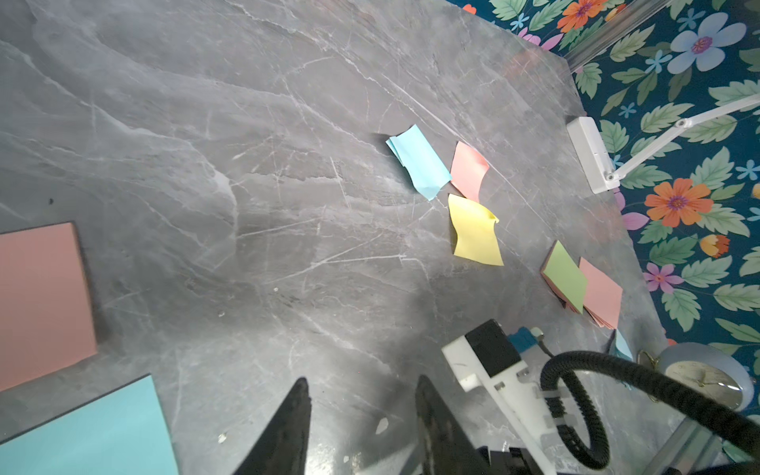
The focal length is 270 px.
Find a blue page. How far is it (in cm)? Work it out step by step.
Pixel: (413, 151)
Edge pixels: (400, 134), (439, 190)
Span in the image = √((439 - 400)² + (190 - 134)²) = 68 px
Real span ≈ 7.7 cm
Depth = focal length × real span / span in the image = 270 × 7.7 / 68 = 30.6 cm
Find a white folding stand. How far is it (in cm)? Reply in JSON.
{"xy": [603, 177], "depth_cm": 49.9}
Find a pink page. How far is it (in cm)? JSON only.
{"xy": [471, 167], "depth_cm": 35.3}
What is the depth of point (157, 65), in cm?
20.9
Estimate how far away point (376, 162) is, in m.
0.29
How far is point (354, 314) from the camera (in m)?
0.23
